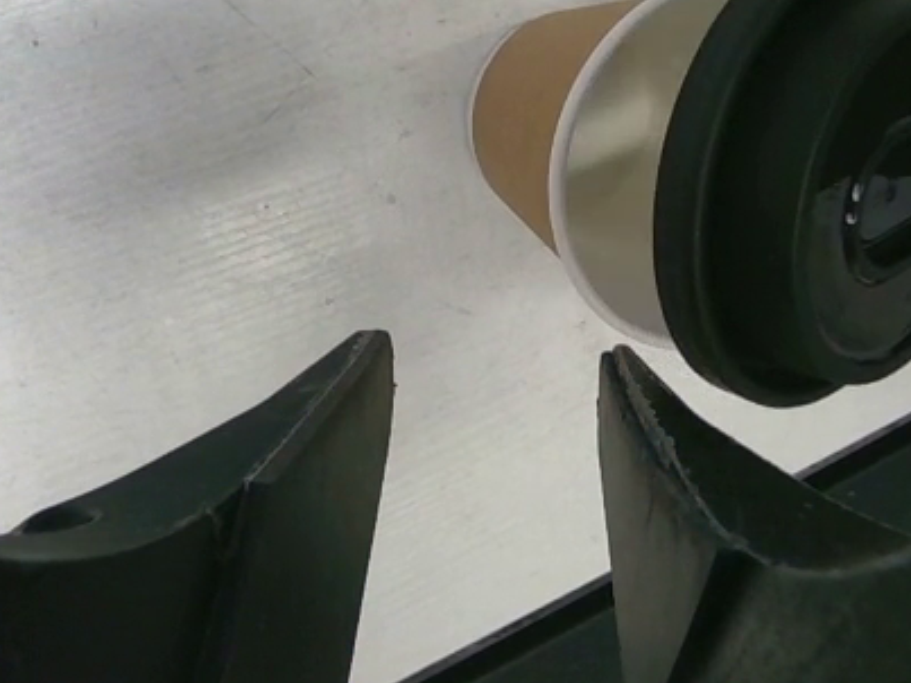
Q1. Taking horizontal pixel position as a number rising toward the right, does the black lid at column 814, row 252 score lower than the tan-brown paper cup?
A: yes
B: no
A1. B: no

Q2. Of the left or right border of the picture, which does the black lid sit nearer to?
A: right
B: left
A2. A: right

